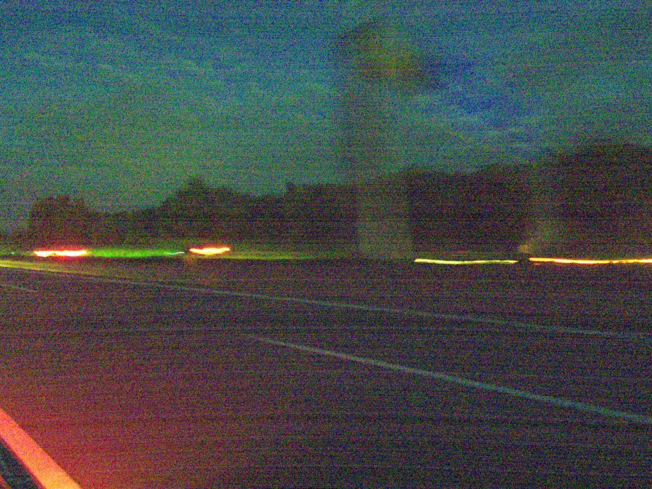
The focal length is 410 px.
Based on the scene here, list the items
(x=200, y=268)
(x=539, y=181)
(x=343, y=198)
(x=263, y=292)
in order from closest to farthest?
(x=263, y=292), (x=200, y=268), (x=539, y=181), (x=343, y=198)

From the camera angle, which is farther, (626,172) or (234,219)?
(234,219)

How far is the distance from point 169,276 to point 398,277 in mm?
11247

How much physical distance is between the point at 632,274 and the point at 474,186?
27502 mm

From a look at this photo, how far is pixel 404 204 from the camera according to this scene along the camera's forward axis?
40233mm

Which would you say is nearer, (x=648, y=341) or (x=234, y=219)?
(x=648, y=341)

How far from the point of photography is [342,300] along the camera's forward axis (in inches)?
419

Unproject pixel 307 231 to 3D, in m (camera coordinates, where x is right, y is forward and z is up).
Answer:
(-2.13, 46.17, 1.42)

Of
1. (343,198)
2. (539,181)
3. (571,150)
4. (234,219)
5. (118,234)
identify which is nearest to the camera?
(539,181)

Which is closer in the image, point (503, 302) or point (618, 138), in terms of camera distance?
point (503, 302)

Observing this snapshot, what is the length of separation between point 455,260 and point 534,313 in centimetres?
320

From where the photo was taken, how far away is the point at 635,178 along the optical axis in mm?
29187

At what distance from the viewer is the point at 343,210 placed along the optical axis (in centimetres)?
4223

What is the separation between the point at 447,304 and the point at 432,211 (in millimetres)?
34099

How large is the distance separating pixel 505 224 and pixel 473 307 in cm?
2801

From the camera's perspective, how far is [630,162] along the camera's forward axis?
2947cm

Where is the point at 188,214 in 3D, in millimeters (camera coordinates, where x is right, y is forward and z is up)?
(-20431, 59579, 4347)

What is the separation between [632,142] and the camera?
115 ft

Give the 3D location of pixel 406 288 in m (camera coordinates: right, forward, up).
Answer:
(2.02, 10.30, -1.08)

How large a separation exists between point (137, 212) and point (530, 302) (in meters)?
74.3

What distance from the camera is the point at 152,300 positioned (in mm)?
11424

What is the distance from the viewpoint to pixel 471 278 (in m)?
9.31

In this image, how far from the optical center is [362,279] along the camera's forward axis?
1118 cm
